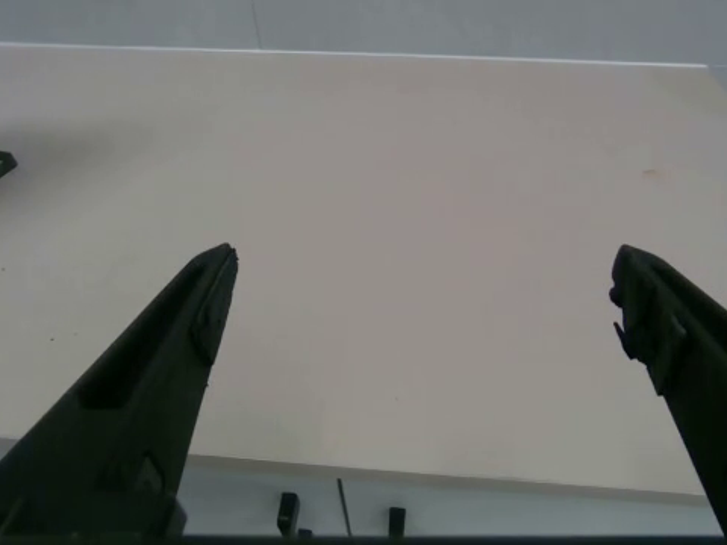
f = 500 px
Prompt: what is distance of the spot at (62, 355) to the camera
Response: 14.2 inches

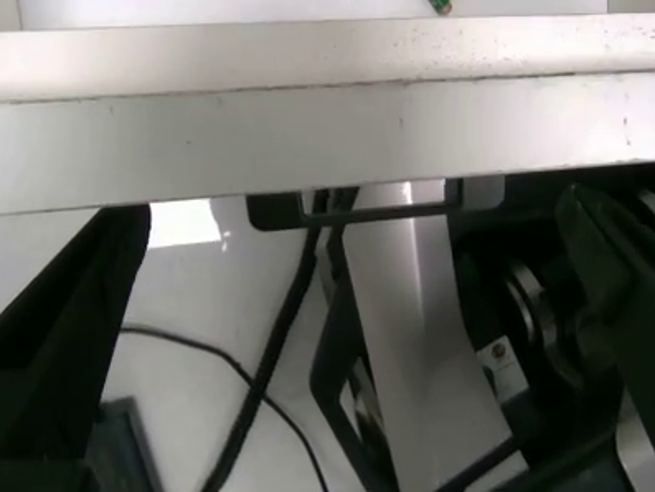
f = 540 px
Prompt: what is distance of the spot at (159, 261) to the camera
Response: 24.0 inches

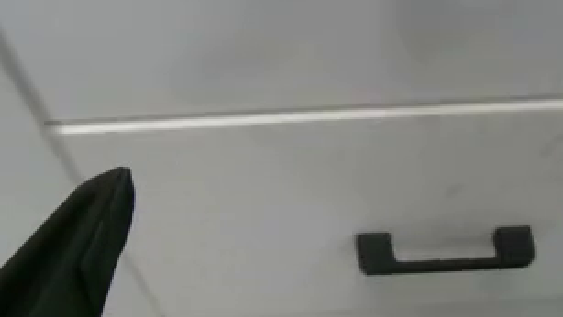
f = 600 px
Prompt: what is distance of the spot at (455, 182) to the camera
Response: 12.4 inches

